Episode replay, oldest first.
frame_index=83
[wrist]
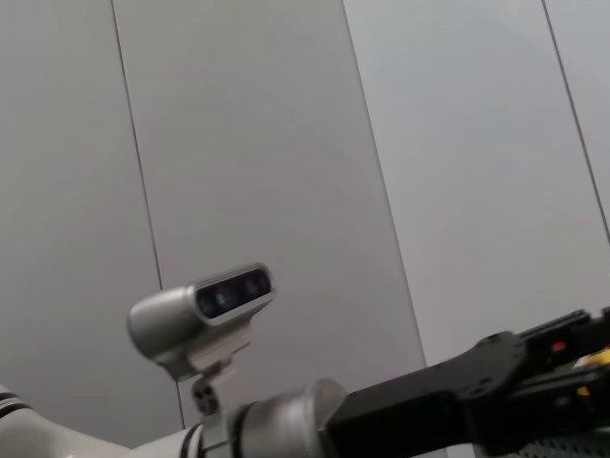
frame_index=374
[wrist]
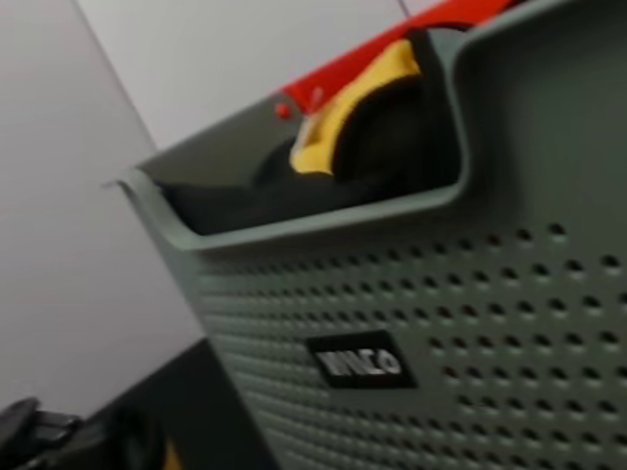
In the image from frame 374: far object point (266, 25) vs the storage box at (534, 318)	point (266, 25)
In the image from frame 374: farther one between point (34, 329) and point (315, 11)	point (34, 329)
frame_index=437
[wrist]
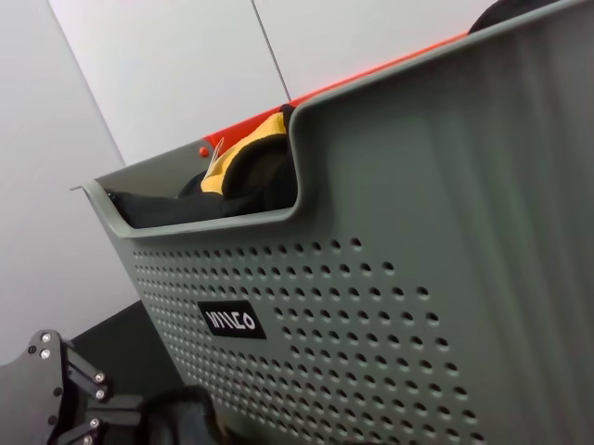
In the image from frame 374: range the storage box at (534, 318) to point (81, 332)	67.6cm
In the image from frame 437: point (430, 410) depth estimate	22.8cm
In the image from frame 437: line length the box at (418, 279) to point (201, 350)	20.9cm
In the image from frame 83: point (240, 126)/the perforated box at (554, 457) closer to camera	the perforated box at (554, 457)
